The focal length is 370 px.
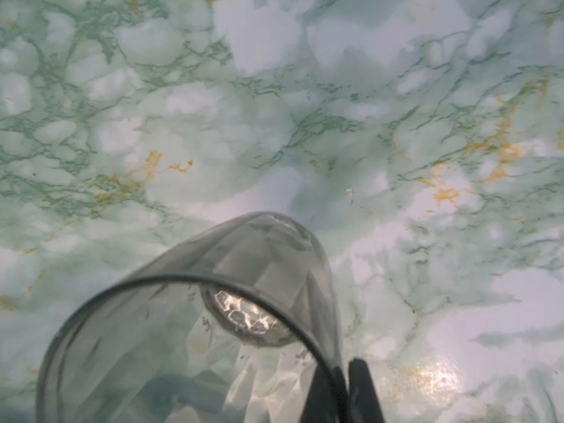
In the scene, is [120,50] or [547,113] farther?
[120,50]

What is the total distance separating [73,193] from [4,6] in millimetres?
101

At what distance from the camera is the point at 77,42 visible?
8.21 inches

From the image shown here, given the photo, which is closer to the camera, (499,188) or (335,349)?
(335,349)

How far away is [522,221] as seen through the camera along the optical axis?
0.18 m

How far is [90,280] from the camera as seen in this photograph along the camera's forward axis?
8.94 inches

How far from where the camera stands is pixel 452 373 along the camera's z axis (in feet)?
0.66

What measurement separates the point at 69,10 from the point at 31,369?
190 mm

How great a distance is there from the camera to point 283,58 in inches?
7.56

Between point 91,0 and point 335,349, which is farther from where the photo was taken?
point 91,0

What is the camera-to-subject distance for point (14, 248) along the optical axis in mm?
231

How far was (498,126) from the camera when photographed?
17.9 centimetres

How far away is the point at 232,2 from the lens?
0.19 m

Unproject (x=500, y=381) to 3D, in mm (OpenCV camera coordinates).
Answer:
(120, 86, 198)

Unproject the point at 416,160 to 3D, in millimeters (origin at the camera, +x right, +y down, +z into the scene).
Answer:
(72, -26, 188)

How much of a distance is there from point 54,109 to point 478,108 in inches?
9.05
